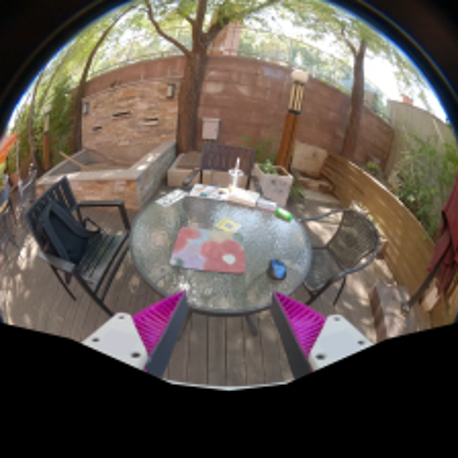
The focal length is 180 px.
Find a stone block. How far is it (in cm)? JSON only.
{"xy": [123, 174], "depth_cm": 174.5}
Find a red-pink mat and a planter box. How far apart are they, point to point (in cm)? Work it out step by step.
Red-pink mat: pixel (205, 250), depth ≈ 64.2 cm
Planter box: pixel (272, 185), depth ≈ 212.4 cm
Offset in the image plane ≈ 87.8 cm
Depth offset = 212.4 − 64.2 = 148.2 cm
Total distance = √(offset in the image plane² + depth offset²) = √(87.8² + 148.2²) = 172.3 cm
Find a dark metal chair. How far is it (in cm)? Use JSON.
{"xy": [105, 258], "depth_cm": 86.7}
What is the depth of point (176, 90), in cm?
249.5
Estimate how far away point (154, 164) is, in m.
2.24
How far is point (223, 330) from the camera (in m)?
1.06
